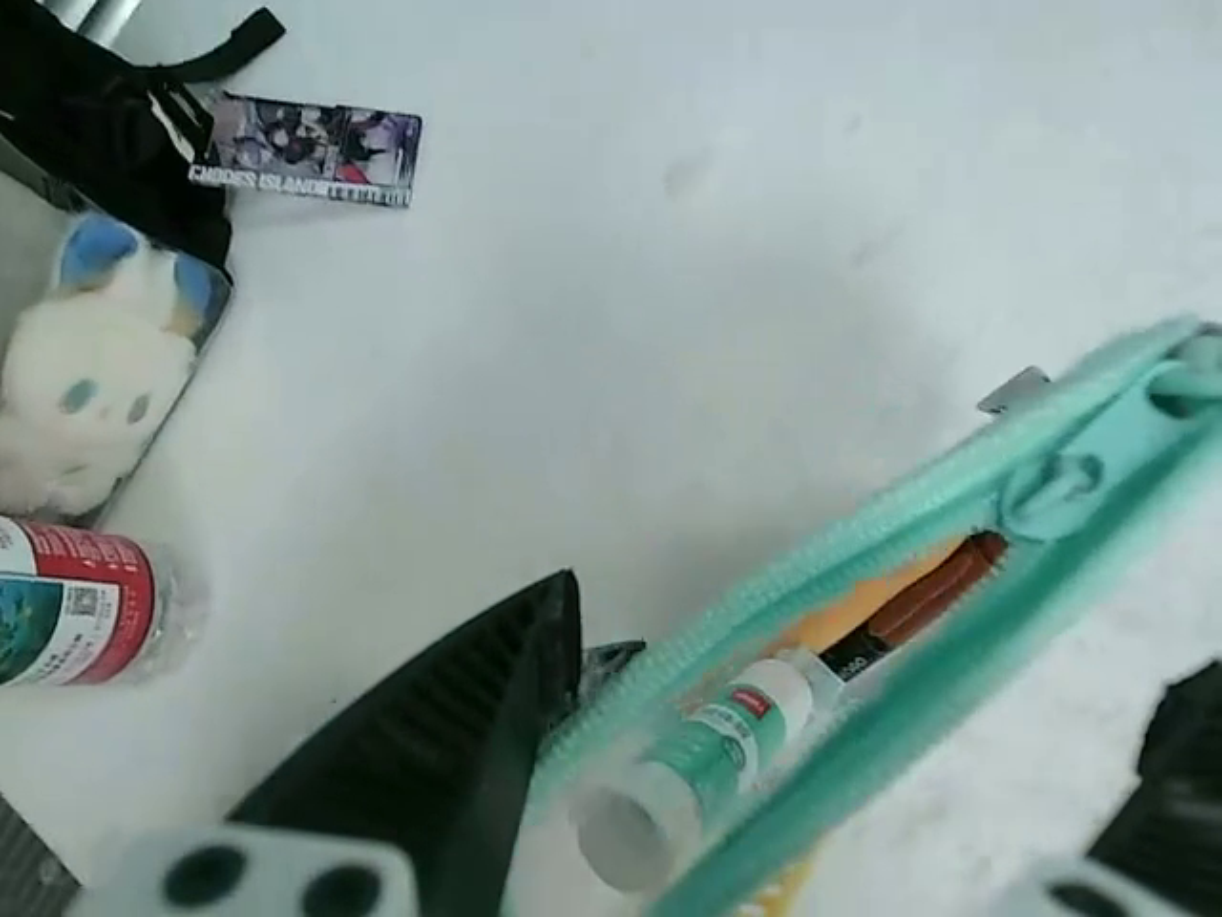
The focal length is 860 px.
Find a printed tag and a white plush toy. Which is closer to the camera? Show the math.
Printed tag: at (316, 151), depth ≈ 39.5 cm
White plush toy: at (96, 365), depth ≈ 35.9 cm
Compare the depths: 35.9 < 39.5
Answer: white plush toy
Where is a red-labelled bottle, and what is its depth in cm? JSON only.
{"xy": [77, 602], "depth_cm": 31.7}
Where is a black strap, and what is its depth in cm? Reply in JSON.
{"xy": [230, 50], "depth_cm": 44.4}
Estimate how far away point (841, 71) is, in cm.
35.2
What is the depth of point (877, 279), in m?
0.33
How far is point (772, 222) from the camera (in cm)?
34.5
